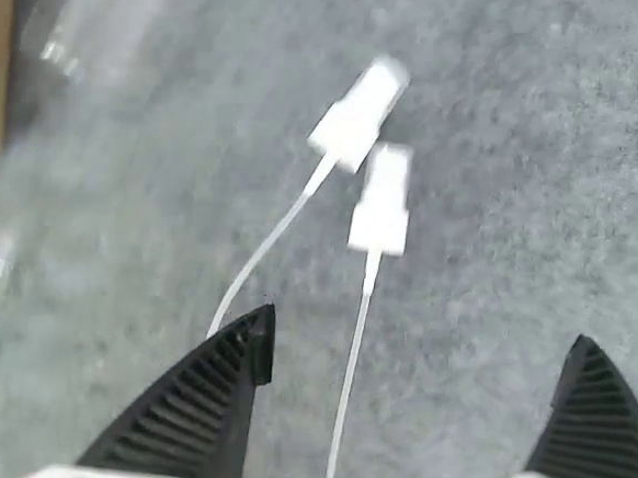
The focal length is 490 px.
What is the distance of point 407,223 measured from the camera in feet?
0.721

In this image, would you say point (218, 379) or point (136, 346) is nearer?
point (218, 379)

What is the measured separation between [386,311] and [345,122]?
0.085 metres

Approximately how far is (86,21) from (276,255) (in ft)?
0.387

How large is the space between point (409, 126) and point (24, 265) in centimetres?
16.8

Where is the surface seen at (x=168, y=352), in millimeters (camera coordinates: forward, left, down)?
(210, 63, 48)

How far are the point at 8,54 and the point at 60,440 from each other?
0.507ft

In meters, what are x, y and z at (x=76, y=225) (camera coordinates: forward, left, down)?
(0.201, 0.097, -0.005)

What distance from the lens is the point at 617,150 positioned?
0.760 ft

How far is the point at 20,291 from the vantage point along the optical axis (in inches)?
7.87

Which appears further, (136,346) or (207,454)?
(136,346)

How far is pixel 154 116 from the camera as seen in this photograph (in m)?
0.201

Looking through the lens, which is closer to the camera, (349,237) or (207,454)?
(207,454)

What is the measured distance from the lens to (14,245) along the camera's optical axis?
0.198m

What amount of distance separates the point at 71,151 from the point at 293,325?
0.373 feet

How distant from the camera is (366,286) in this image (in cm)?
21.9

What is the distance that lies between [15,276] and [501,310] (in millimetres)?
209

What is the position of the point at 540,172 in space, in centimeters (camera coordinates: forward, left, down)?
(22.7, -10.2, -3.1)

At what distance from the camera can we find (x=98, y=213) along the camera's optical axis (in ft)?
0.660

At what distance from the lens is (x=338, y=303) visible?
0.218 meters

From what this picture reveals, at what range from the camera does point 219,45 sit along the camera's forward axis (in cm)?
20.2
